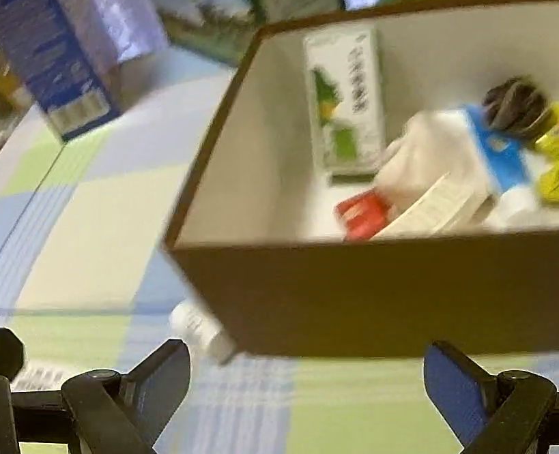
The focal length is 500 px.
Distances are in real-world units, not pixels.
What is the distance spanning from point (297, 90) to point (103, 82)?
10.89 inches

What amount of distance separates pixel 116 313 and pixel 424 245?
28.1 centimetres

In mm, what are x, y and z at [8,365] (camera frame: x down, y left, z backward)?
(45, 90, -149)

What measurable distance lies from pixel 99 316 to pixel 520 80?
0.404 meters

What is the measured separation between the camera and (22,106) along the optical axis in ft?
3.688

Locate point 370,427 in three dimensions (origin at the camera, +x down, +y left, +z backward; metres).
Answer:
(0.118, -0.052, -0.282)

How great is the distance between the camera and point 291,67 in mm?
438

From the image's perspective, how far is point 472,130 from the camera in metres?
0.387

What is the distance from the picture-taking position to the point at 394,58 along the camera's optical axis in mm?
411

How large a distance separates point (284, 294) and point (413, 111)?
25.8 centimetres

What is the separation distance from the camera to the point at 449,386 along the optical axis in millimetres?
109

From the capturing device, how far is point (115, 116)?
0.624m

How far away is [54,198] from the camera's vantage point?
21.67 inches

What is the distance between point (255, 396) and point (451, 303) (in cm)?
14.4

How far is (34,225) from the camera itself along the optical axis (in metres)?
0.528

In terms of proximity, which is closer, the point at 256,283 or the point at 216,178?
the point at 256,283

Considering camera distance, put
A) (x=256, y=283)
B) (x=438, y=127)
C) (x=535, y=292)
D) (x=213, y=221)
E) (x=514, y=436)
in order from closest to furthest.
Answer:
(x=514, y=436), (x=535, y=292), (x=256, y=283), (x=213, y=221), (x=438, y=127)

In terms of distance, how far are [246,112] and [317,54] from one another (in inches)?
2.93

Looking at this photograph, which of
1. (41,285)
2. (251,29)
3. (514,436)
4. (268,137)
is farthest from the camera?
(251,29)

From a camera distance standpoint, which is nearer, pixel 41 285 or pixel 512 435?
pixel 512 435

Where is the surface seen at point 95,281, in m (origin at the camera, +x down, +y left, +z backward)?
(0.048, 0.165, -0.439)

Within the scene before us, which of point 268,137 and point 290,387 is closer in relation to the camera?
point 290,387

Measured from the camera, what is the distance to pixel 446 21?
37.3 cm
